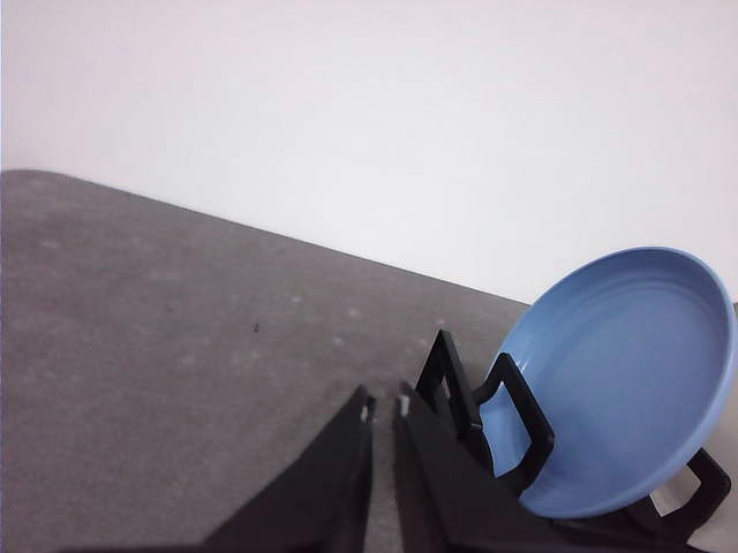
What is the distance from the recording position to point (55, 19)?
626mm

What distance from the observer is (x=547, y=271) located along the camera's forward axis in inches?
30.47

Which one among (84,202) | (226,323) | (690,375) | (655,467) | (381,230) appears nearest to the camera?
(655,467)

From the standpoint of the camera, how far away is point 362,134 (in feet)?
2.259

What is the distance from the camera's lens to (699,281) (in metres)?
0.327

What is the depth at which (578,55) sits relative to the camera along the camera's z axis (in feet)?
2.145

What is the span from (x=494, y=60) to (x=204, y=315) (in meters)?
0.463

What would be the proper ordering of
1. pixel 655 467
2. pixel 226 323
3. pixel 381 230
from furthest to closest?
1. pixel 381 230
2. pixel 226 323
3. pixel 655 467

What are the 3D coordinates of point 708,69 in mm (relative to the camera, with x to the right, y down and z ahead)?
(412, -262, 668)

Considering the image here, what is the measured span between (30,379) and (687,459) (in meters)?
0.388

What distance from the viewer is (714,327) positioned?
304 mm

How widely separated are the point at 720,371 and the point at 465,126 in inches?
18.94

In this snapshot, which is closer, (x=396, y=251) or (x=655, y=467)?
(x=655, y=467)

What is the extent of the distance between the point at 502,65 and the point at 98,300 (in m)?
0.526

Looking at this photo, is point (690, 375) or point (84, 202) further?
point (84, 202)

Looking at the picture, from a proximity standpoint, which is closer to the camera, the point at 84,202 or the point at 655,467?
the point at 655,467

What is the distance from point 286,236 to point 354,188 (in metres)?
0.121

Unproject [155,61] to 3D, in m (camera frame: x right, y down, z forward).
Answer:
(-0.281, -0.264, 0.648)

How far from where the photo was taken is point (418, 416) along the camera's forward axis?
0.351 ft

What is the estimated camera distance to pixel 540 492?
1.091 ft

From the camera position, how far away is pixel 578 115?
68.4 cm

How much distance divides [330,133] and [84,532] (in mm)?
540

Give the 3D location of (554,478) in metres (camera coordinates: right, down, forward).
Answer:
(0.112, 0.134, 0.347)
